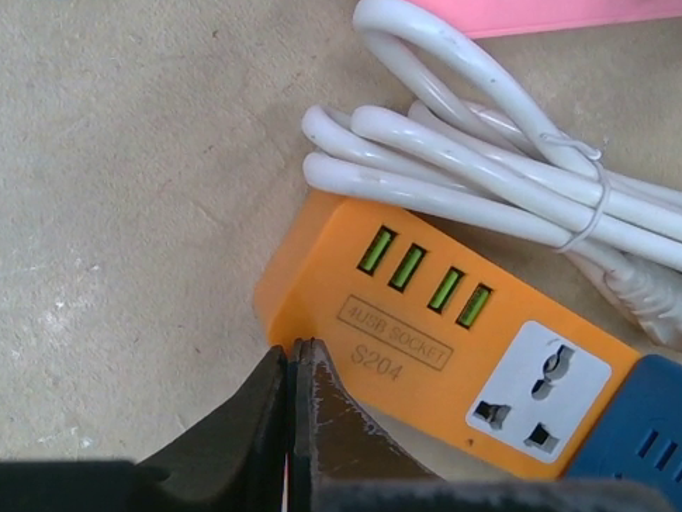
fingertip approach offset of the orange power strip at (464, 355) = 0.5 cm
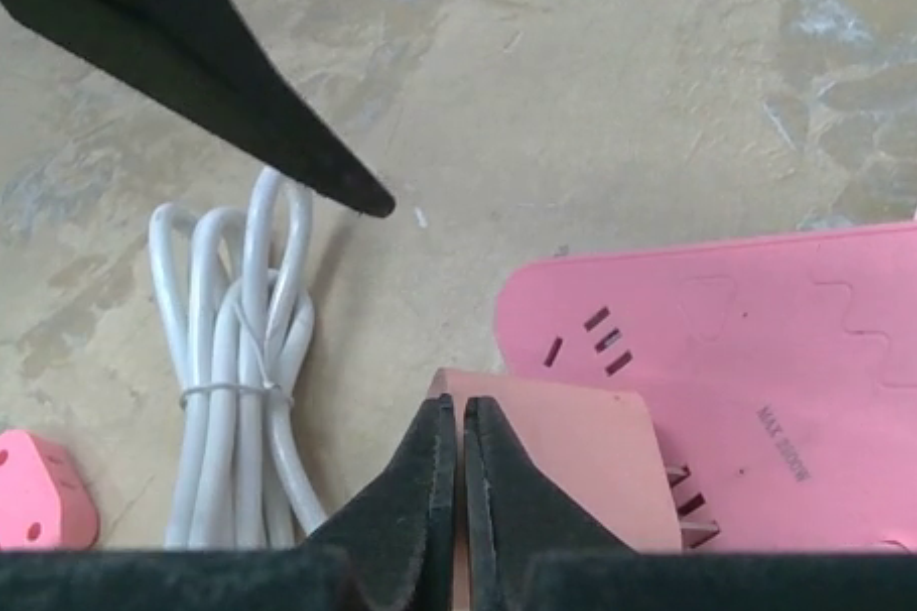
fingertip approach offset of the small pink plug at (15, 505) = 5.7 cm
